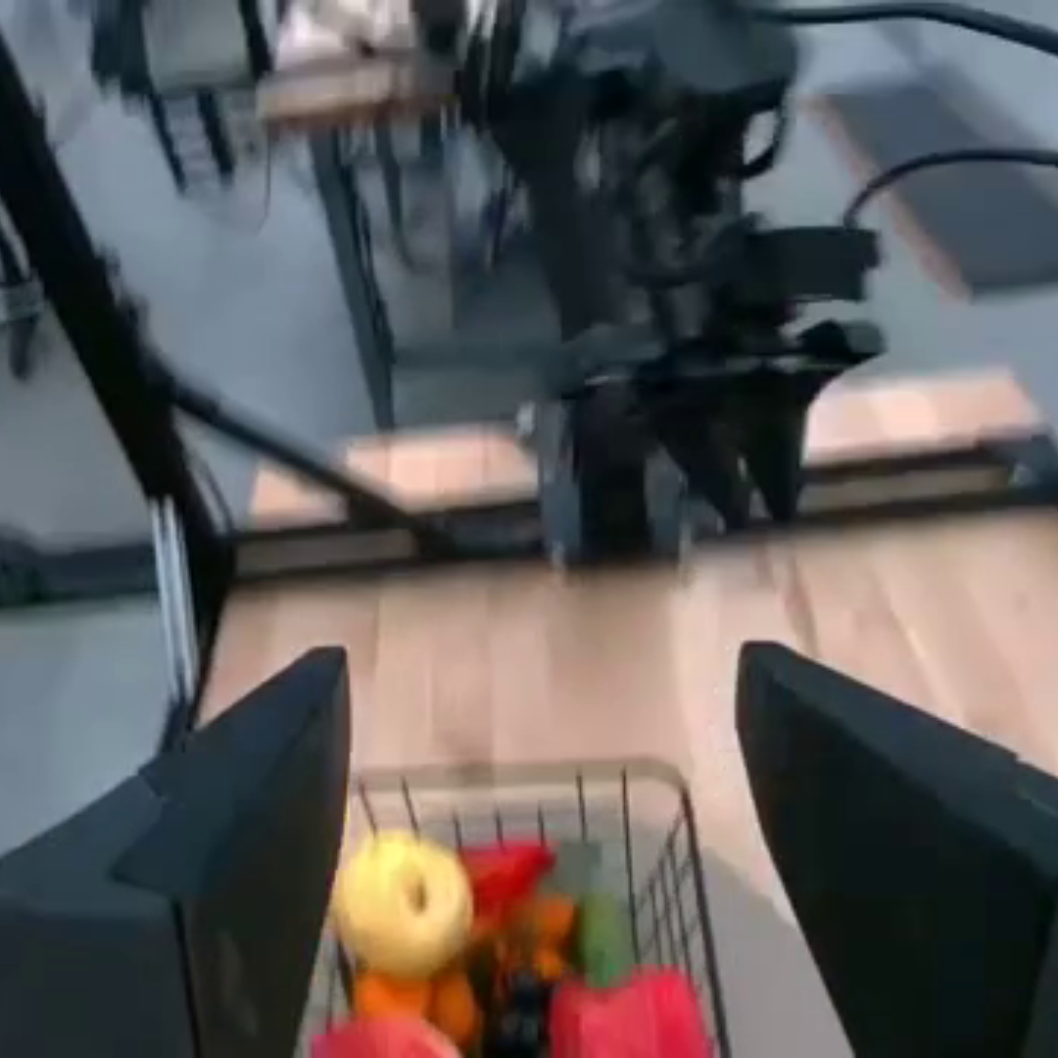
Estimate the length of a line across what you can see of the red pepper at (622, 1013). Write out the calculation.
Real size ≈ 7.0 cm
Endpoints: (551, 1013), (700, 1013)
Apparent size = 700 - 551 = 149 px
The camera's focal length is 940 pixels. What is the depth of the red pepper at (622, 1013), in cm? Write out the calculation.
Depth = focal length * real size / apparent size = 940 * 7.0 / 149 = 44.2 cm
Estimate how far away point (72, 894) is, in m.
0.055
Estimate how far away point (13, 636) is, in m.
2.235
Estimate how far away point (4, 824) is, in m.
1.852
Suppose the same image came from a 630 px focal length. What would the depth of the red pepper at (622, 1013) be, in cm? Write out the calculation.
Depth = focal length * real size / apparent size = 630 * 7.0 / 149 = 29.6 cm
